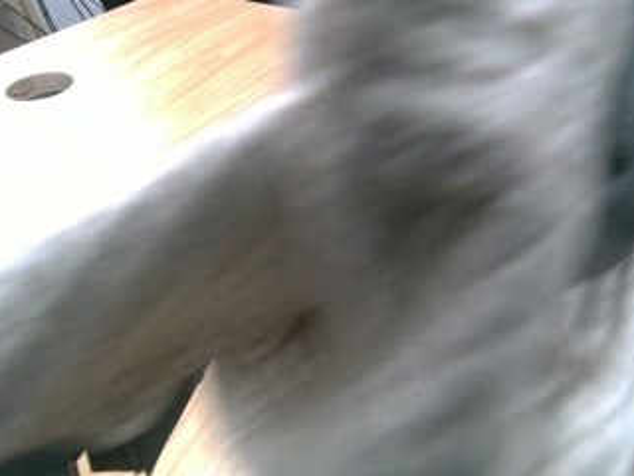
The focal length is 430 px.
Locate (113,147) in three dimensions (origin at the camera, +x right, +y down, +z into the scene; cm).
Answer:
(-13.9, -6.2, 31.0)

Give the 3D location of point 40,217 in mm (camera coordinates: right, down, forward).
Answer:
(-160, -12, 264)

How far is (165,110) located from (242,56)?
0.10 meters

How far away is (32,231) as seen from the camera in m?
0.26

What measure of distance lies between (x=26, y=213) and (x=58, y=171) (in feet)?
0.13

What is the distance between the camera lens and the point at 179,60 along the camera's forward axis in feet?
1.32

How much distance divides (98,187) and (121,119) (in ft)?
0.26

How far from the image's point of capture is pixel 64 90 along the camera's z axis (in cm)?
37.1

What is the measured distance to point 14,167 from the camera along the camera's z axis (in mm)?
298

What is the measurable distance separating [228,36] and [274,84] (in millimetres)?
113

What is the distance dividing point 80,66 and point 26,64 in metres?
0.05

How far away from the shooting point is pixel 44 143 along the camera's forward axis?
0.32m

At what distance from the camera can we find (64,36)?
1.465 ft

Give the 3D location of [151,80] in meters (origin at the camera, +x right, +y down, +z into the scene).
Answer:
(-0.139, -0.134, 0.377)

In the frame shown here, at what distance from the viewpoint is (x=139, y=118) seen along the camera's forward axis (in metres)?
0.34

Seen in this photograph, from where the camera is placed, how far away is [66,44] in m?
0.43

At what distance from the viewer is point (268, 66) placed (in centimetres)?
38.9
